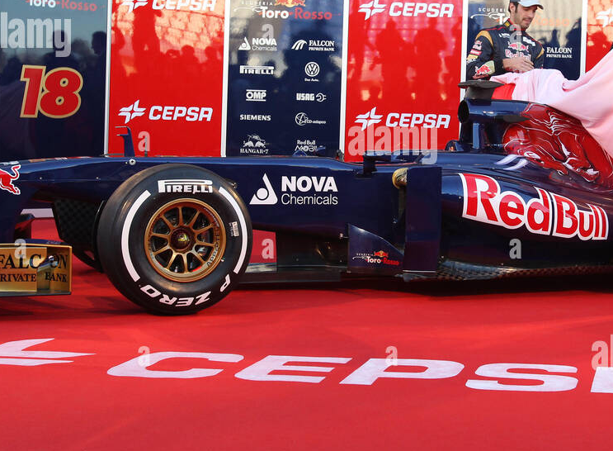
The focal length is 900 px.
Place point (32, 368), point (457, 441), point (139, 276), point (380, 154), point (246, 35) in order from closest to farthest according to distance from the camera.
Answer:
point (457, 441) → point (32, 368) → point (139, 276) → point (380, 154) → point (246, 35)

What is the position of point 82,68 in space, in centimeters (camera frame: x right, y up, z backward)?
(-234, 166, -964)

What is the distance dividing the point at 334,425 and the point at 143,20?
7.67m

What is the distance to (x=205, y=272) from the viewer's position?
4.44 meters

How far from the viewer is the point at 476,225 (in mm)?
5023

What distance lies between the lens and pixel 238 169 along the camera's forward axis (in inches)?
190

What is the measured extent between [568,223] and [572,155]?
2.48 ft

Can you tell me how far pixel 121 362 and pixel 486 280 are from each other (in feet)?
10.1

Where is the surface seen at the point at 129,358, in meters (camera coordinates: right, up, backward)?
(-0.68, -0.51, -3.60)

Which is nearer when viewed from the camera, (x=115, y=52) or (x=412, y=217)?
(x=412, y=217)

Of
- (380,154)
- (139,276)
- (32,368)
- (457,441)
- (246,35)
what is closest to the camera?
(457,441)

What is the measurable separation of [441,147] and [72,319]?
586 centimetres

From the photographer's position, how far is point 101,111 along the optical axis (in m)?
9.78

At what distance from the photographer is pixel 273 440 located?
2.61 meters

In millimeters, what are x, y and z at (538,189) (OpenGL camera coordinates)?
(1336, 205, -5087)

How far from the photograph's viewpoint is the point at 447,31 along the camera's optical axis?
946cm

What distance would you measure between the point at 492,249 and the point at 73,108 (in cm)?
591

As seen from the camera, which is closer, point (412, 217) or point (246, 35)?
point (412, 217)

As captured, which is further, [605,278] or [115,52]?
[115,52]

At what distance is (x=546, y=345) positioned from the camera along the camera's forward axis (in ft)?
12.7

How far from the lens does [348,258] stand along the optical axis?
5012mm

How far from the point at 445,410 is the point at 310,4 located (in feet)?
23.8

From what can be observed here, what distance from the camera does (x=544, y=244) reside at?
5145 mm
